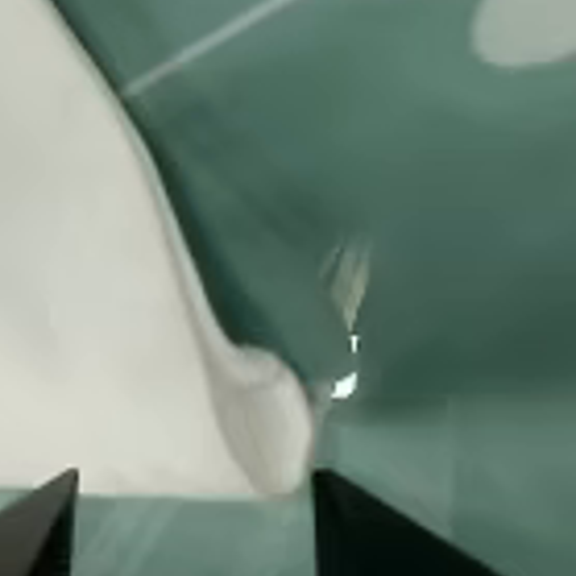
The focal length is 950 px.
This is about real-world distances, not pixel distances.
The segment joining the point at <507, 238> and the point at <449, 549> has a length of 2 in.
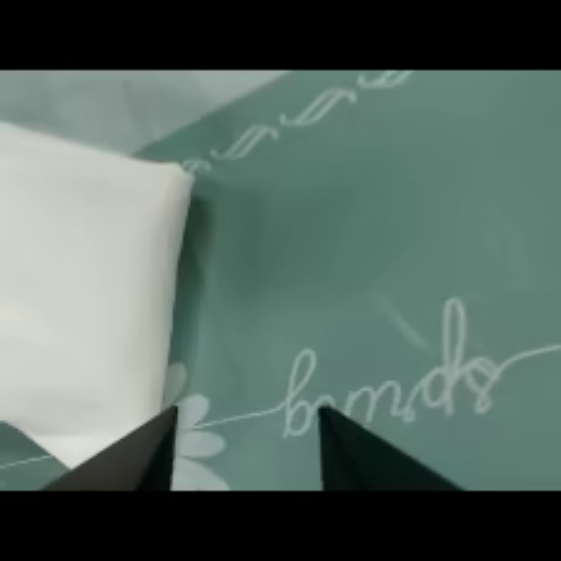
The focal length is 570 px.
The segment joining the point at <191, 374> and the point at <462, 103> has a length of 7 in.
